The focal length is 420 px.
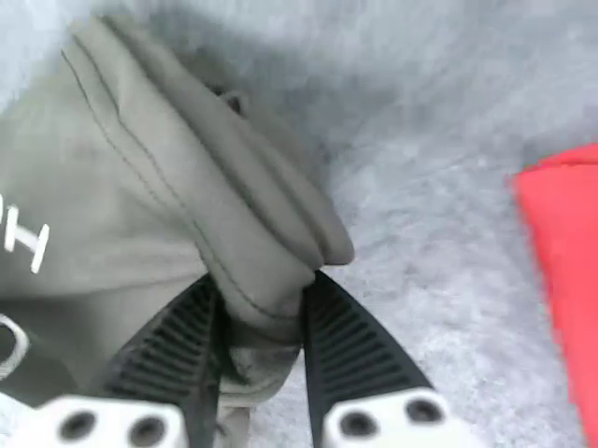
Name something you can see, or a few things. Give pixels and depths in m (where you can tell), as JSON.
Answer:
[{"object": "red shirt", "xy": [567, 225], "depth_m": 0.137}, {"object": "dark shirt", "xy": [122, 187]}]

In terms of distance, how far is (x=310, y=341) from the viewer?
0.331ft

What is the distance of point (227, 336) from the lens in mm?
118

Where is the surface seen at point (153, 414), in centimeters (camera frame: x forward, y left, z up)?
(7.5, 2.5, -3.5)

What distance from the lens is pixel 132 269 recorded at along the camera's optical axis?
0.137 metres

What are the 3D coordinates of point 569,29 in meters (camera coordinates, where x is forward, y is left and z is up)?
(0.132, -0.086, 0.059)

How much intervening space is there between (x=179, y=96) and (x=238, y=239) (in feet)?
0.141

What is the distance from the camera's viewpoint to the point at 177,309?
10.6 cm

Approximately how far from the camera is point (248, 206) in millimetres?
116

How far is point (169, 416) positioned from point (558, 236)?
0.424 feet

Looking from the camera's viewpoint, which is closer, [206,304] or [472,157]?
[206,304]

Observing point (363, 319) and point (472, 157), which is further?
point (472, 157)

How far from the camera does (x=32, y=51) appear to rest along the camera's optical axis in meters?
0.174

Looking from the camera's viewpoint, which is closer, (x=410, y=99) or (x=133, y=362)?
(x=133, y=362)

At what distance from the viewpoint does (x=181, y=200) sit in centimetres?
11.4

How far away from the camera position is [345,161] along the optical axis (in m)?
0.161

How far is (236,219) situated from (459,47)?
94mm

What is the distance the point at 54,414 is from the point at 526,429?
0.182 metres
